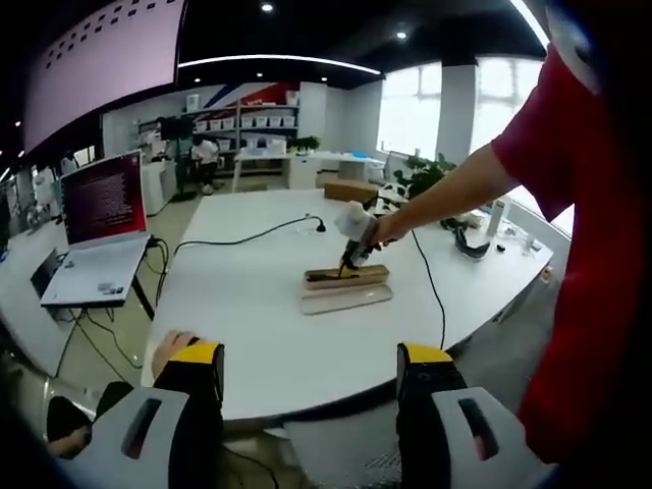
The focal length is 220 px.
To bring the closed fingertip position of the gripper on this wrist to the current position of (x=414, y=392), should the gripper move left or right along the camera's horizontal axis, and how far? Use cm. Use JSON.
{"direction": "right", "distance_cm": 3.8}

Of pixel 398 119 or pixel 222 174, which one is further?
pixel 222 174

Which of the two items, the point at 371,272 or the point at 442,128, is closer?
the point at 371,272

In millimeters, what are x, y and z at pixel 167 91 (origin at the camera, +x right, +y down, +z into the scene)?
(-4389, -4465, 3750)

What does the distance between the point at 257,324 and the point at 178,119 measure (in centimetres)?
447.2

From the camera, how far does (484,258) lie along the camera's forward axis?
0.742 metres

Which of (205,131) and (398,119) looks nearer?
(398,119)

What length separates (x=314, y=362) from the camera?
0.353m

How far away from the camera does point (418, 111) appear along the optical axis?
2993 mm

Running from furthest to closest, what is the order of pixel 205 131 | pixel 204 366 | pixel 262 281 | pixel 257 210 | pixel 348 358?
pixel 205 131 > pixel 257 210 > pixel 262 281 > pixel 348 358 > pixel 204 366

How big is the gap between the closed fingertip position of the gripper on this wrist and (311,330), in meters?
0.320

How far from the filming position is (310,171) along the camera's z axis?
3.169 m

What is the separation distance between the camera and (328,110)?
5.308 metres

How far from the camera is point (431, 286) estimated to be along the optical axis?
56.6 cm

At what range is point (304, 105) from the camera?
5034 mm

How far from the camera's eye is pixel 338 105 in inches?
208.39

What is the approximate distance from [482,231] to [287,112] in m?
5.771

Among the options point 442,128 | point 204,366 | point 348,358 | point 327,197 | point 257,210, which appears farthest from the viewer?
point 442,128

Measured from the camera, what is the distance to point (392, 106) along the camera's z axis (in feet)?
11.856

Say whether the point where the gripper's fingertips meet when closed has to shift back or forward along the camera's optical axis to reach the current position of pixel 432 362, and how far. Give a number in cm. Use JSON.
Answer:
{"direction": "back", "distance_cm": 4.4}

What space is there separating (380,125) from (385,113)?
0.331m

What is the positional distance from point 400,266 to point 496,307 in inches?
14.14

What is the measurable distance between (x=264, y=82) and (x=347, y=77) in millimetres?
2385

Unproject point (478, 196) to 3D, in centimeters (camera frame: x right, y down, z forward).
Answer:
(27.9, -8.8, 29.6)

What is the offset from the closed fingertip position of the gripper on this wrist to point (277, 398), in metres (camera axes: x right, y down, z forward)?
(-0.066, 0.198, 0.157)

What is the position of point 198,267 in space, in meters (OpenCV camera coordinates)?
(-0.361, 0.063, 0.564)

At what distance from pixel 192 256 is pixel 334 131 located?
6137 millimetres
